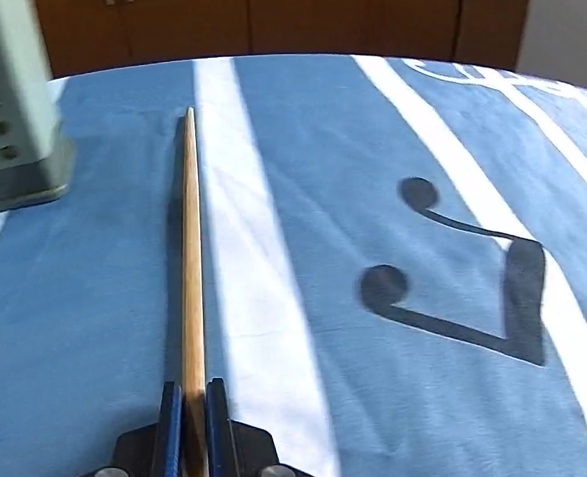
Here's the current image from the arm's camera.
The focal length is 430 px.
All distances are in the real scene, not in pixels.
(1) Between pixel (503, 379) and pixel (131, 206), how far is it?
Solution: Roughly 6.9 inches.
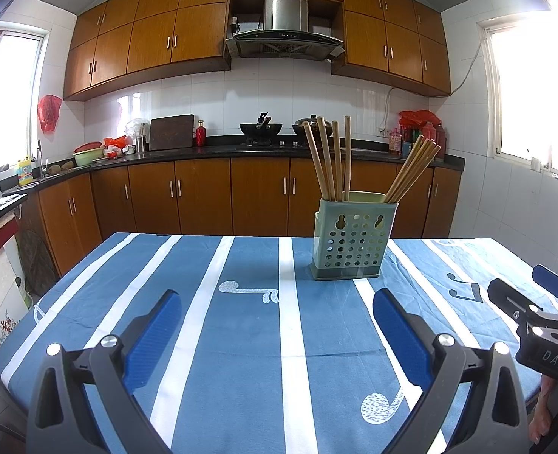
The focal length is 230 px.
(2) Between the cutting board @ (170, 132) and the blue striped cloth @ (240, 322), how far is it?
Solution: Roughly 77.0 inches.
